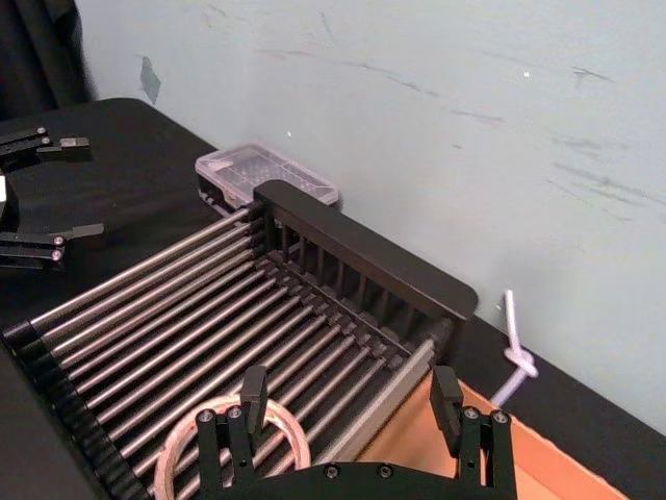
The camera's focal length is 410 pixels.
### How far does the camera sit from point (210, 115)?
It's 58.4 cm away.

### I'd like the distance from the camera to point (283, 194).
That's 36.1 cm.

### Next: point (228, 353) or point (421, 211), which is closer to the camera?
That would be point (228, 353).

